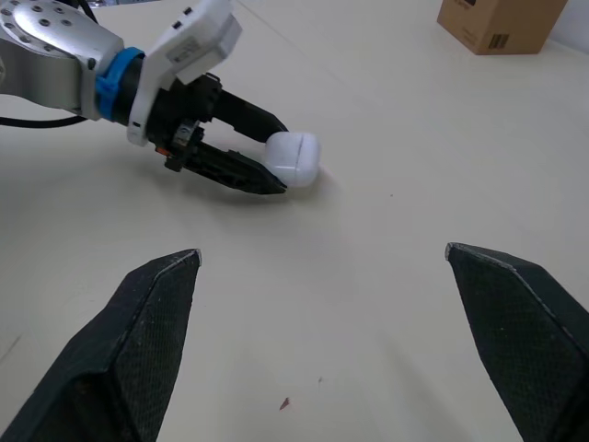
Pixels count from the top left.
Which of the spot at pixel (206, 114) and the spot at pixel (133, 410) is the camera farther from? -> The spot at pixel (206, 114).
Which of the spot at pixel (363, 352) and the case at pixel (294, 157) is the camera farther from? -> The case at pixel (294, 157).
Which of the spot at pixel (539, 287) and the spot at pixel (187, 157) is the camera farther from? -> The spot at pixel (187, 157).
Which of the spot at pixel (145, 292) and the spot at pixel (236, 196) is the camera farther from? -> The spot at pixel (236, 196).
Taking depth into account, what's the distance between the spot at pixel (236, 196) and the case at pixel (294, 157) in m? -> Approx. 0.054 metres.
